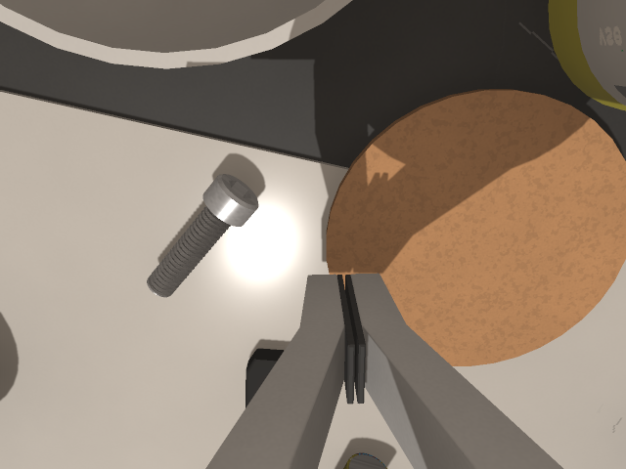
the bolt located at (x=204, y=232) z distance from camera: 13.2 cm
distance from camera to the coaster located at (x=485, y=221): 13.7 cm
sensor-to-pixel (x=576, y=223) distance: 13.6 cm
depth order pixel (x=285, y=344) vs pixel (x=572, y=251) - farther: pixel (x=285, y=344)
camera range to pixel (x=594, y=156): 12.8 cm
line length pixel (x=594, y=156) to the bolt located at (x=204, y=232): 11.9 cm
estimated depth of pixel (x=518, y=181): 13.1 cm
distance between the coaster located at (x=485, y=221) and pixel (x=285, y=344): 8.4 cm
